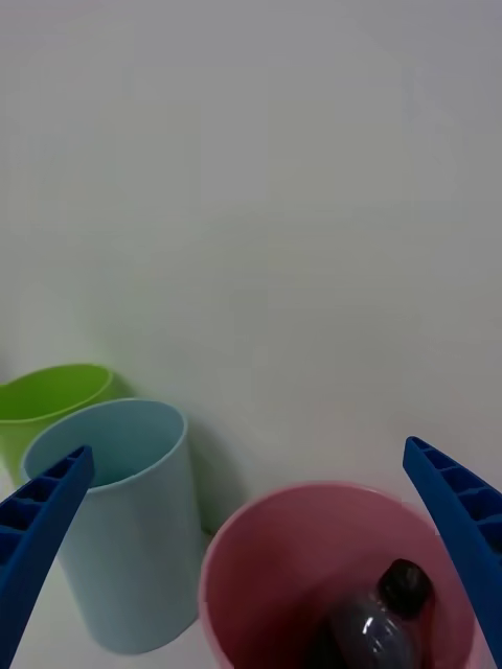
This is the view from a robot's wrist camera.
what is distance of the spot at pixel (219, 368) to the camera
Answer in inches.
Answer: 17.3
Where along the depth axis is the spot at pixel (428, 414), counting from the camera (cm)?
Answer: 29.3
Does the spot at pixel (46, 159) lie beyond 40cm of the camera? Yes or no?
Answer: Yes.
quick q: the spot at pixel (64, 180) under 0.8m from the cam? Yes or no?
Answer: Yes.
